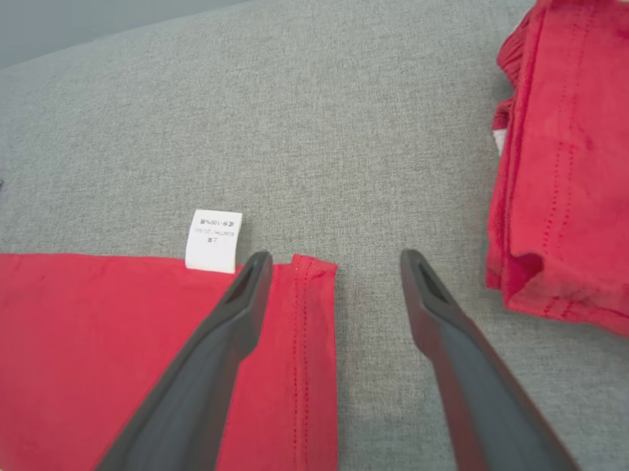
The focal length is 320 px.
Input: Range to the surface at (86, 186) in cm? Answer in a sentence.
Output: The z-distance from the camera to the surface at (86, 186) is 21.4 cm.
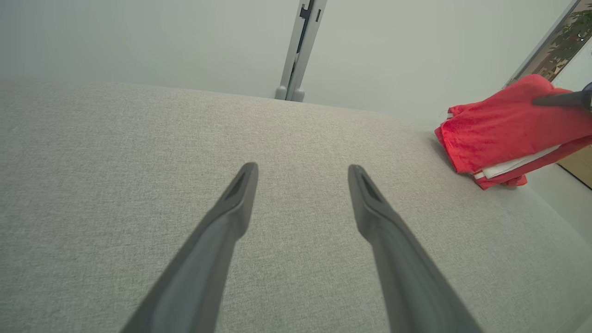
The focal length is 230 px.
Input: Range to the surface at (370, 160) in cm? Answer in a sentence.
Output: The z-distance from the camera to the surface at (370, 160) is 36.1 cm.
